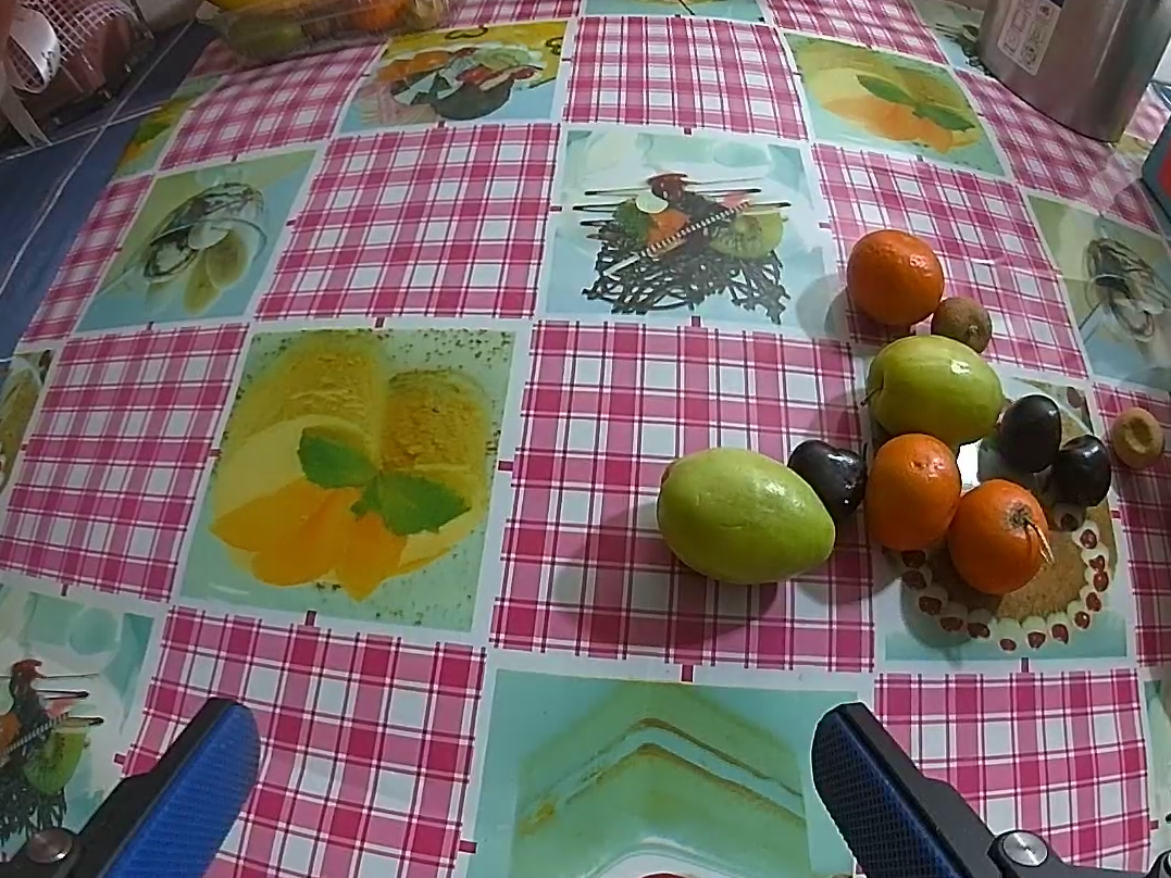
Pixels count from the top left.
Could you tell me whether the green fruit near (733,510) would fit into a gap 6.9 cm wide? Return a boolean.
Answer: true
